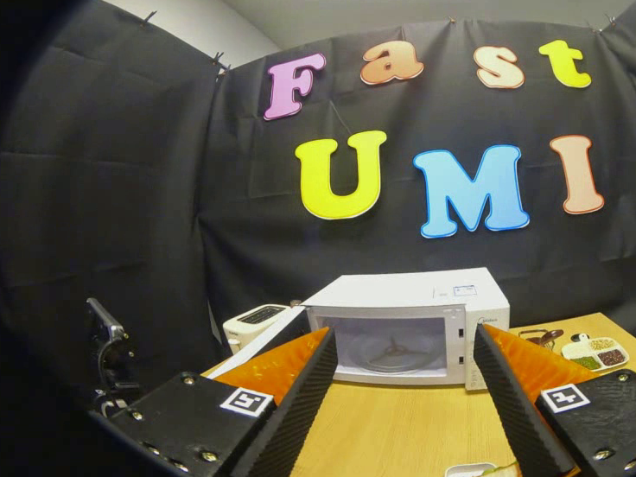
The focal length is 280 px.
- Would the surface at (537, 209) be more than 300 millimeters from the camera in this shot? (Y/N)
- Y.
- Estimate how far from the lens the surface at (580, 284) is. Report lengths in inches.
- Roughly 22 inches.
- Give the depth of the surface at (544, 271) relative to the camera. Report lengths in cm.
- The depth is 62 centimeters.
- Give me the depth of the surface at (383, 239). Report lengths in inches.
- Looks like 33 inches.
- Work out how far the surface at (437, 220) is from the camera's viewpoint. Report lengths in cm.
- Maybe 77 centimeters.
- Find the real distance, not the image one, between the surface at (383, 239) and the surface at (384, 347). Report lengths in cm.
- About 40 centimeters.
